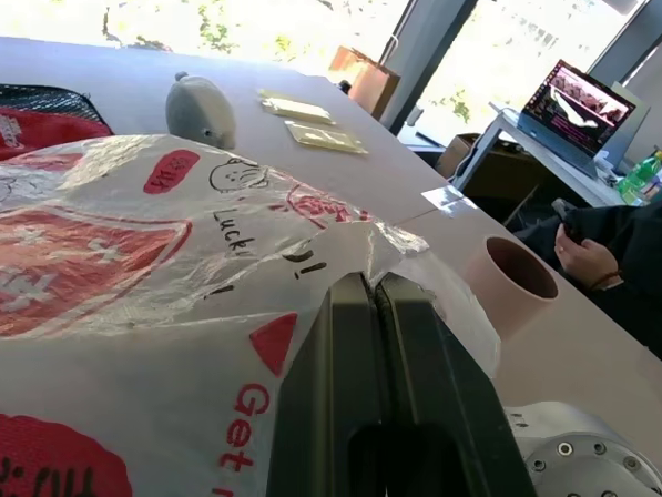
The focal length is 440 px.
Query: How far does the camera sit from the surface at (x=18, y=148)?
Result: 33.5 cm
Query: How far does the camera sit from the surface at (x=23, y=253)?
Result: 13.2 cm
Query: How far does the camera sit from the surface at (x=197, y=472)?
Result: 8.7 cm
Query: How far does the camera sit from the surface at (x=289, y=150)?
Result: 57.8 cm
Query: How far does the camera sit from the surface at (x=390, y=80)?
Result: 133.5 cm
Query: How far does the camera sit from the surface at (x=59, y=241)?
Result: 14.3 cm
